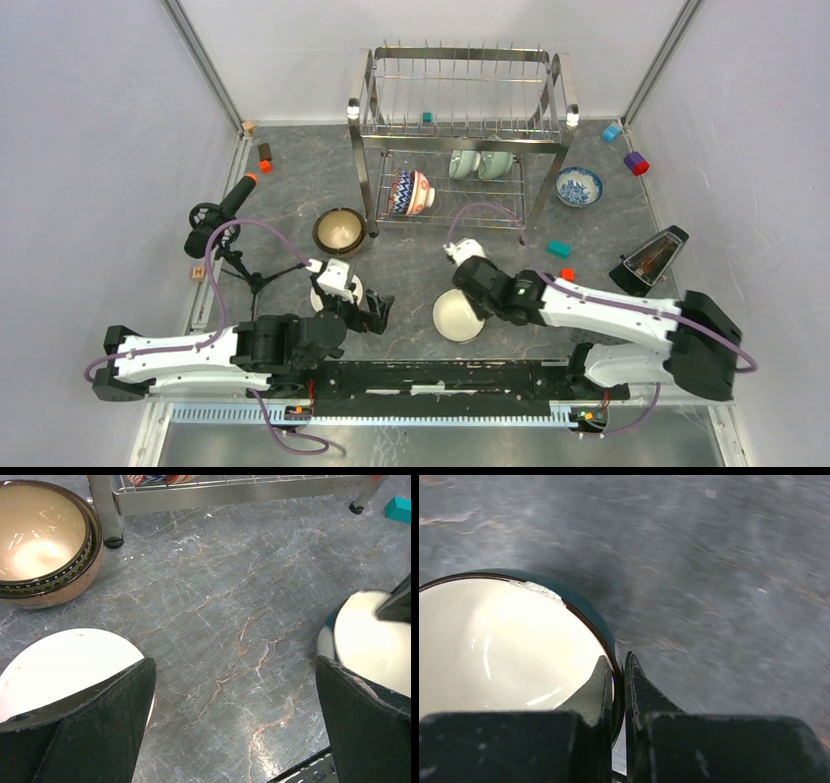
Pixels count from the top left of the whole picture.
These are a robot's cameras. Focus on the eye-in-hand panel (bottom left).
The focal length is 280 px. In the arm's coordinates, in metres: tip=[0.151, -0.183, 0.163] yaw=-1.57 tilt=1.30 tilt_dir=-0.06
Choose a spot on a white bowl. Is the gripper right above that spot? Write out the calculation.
White bowl: at (58, 668)
Going straight down, the gripper lands at: (202, 706)
Offset right in the image ≈ -0.129 m
Offset up in the image ≈ 0.022 m
Image right, in the arm's axes = (cos(yaw), sin(yaw)) = (cos(-1.57), sin(-1.57)) = (0.001, -1.000)
Image up, in the arm's axes = (-sin(yaw), cos(yaw)) = (1.000, 0.001)
Move = offset right × image right + offset up × image up = -0.129 × (0.001, -1.000) + 0.022 × (1.000, 0.001) = (0.022, 0.129) m
Target = tip + move = (0.151, -0.183) + (0.022, 0.129) = (0.173, -0.054) m
Length of the move = √(0.022² + 0.129²) = 0.131 m
Lined up (within 0.02 m)? 0.131 ≥ 0.02, so no
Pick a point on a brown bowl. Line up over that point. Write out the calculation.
Brown bowl: at (25, 536)
Going straight down, the gripper lands at: (202, 706)
Offset right in the image ≈ -0.190 m
Offset up in the image ≈ 0.155 m
Image right, in the arm's axes = (cos(yaw), sin(yaw)) = (cos(-1.57), sin(-1.57)) = (0.001, -1.000)
Image up, in the arm's axes = (-sin(yaw), cos(yaw)) = (1.000, 0.001)
Move = offset right × image right + offset up × image up = -0.190 × (0.001, -1.000) + 0.155 × (1.000, 0.001) = (0.155, 0.190) m
Target = tip + move = (0.151, -0.183) + (0.155, 0.190) = (0.306, 0.007) m
Length of the move = √(0.155² + 0.190²) = 0.245 m
Lined up before the move (within 0.02 m)? 0.245 ≥ 0.02, so no
